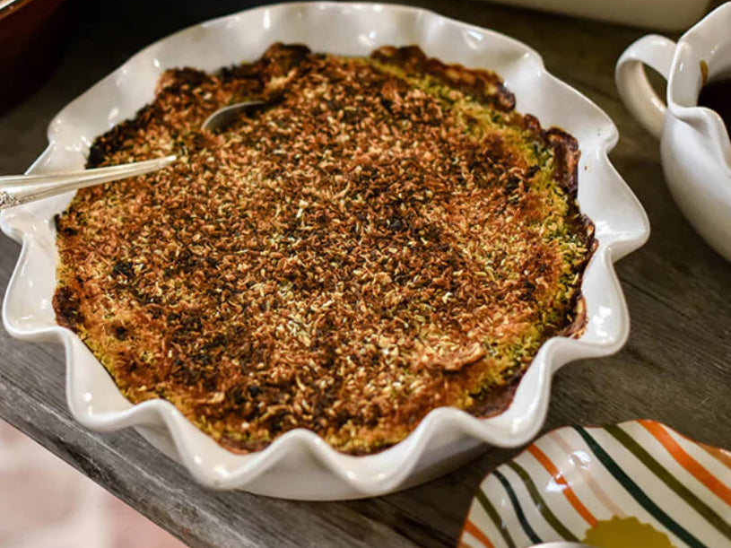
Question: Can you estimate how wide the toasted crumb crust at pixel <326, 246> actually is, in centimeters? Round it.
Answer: roughly 25 cm

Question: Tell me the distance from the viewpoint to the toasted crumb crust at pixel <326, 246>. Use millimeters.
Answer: roughly 650 mm

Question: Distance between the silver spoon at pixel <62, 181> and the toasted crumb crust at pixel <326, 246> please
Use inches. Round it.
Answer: roughly 5 in

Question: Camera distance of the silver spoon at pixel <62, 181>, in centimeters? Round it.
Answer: roughly 65 cm

